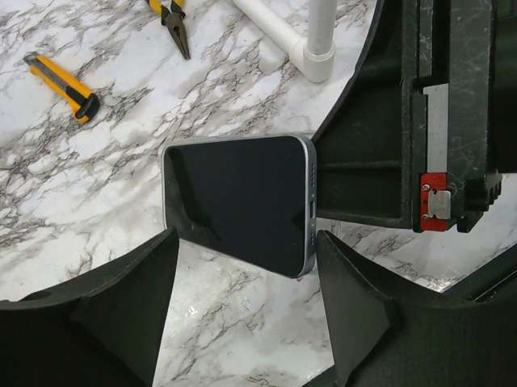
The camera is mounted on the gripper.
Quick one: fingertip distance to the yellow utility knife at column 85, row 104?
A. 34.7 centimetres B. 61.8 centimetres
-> A.
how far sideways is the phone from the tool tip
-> 0.5 centimetres to the left
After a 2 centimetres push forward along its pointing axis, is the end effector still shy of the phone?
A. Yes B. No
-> A.
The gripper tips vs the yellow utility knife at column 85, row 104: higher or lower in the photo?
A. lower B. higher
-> A.
